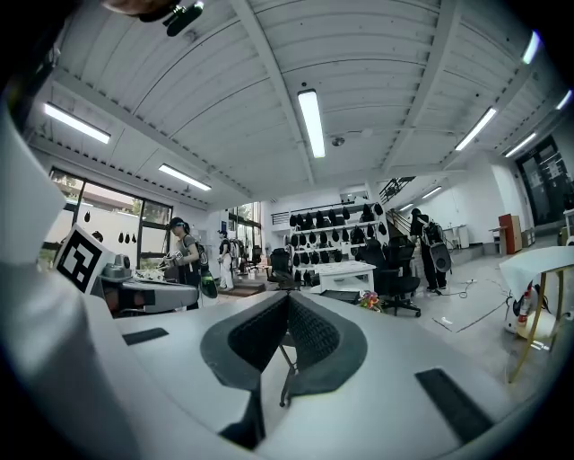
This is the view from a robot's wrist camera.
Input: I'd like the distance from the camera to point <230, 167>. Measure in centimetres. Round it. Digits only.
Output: 277
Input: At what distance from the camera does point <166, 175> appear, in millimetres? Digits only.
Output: 2599
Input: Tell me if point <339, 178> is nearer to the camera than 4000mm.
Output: Yes
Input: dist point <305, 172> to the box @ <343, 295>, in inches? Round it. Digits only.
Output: 121
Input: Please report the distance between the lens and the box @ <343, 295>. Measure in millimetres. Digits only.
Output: 808
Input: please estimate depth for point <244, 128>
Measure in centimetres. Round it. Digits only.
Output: 181
